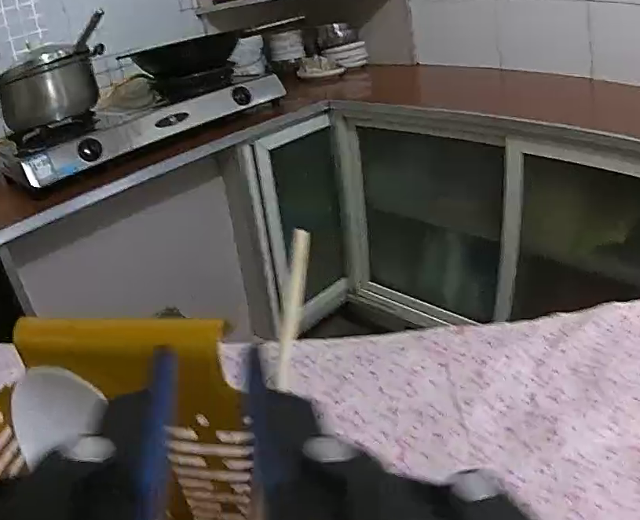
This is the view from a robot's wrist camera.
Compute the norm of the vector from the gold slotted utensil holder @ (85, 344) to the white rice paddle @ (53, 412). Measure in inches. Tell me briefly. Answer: Somewhere around 1.8 in.
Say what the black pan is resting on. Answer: The black pan is on the right burner of the gas stove.
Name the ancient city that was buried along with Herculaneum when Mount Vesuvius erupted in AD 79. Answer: Pompeii
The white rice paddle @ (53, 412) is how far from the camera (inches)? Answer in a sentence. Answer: It's about 7.8 in away.
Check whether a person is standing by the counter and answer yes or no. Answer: No, nobody is there.
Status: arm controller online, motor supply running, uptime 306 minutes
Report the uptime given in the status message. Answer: 306 minutes
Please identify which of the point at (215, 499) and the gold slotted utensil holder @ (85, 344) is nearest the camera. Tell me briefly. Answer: The gold slotted utensil holder @ (85, 344).
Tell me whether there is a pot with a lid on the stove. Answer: Yes, a silver pot with a lid is on the stove.
